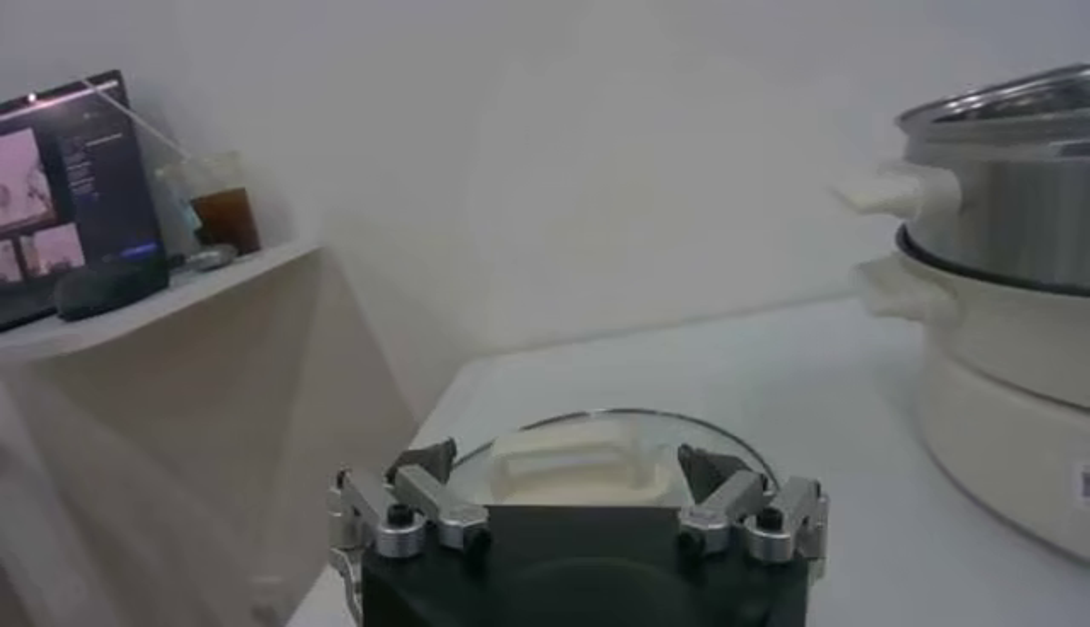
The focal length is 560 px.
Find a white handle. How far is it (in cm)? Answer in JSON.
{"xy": [898, 295], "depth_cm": 31.3}
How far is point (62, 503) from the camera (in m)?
1.027
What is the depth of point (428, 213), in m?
0.716
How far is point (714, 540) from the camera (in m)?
0.140
